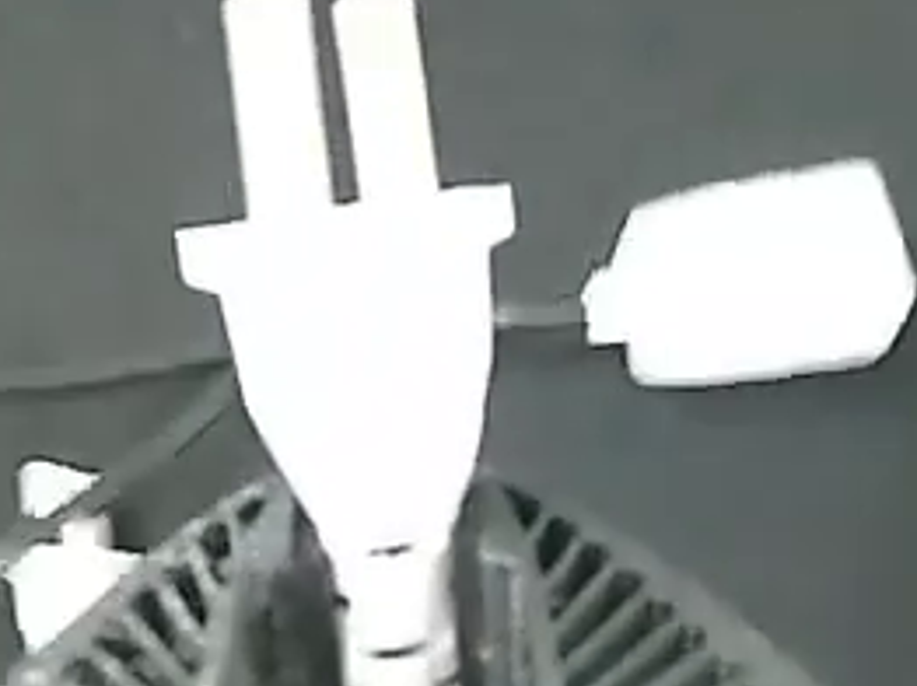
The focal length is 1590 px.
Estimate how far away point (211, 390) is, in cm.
29.1
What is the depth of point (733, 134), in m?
0.313
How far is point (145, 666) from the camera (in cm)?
10.3
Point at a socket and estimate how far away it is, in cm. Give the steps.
Pixel: (757, 278)
Opposite edges: (579, 307), (911, 256)
Apparent size = sqrt((911 - 579)^2 + (307 - 256)^2) = 336 px
True size: about 6.0 cm
Distance = focal length * true size / apparent size = 1590 * 6.0 / 336 = 28.4 cm
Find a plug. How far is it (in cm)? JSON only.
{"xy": [344, 278], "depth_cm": 11.0}
